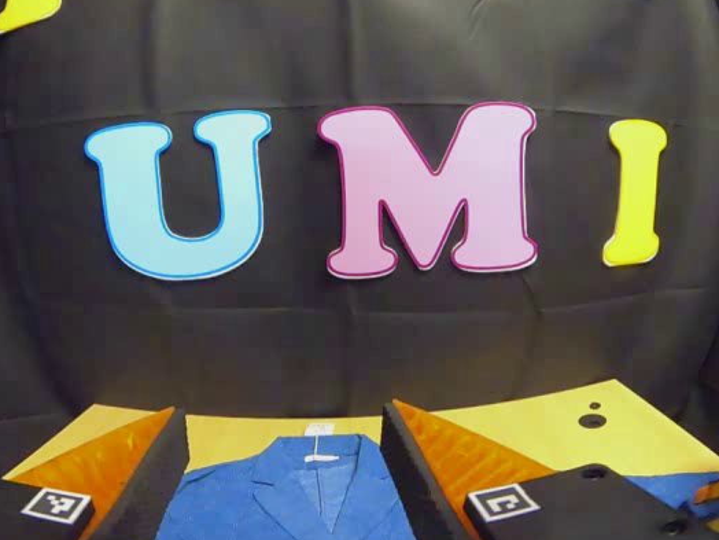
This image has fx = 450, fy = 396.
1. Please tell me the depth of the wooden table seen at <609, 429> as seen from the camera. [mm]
Around 682 mm.
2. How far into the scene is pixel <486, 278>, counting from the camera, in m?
Looks like 0.740 m.
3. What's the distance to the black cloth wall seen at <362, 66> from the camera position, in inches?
Estimated at 24.7 in.
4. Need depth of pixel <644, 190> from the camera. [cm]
Roughly 69.3 cm.
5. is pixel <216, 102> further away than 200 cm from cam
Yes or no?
No.
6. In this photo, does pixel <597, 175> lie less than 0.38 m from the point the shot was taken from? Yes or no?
No.
